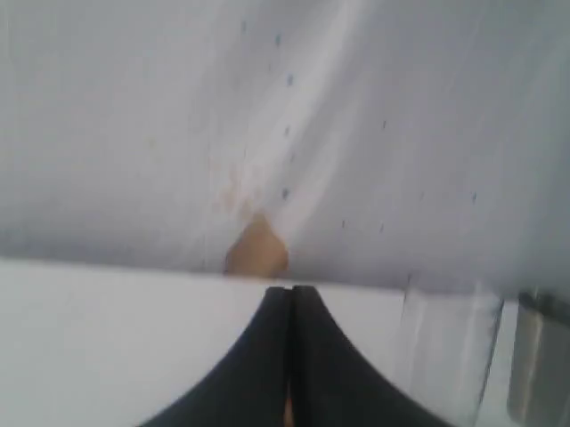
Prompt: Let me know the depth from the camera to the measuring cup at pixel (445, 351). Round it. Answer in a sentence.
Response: In this image, the depth of the measuring cup at pixel (445, 351) is roughly 0.38 m.

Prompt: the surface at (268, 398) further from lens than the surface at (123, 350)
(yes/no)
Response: No

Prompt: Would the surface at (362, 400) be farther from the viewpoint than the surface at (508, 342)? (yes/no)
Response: No

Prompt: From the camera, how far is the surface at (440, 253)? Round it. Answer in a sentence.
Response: In this image, the depth of the surface at (440, 253) is roughly 0.80 m.

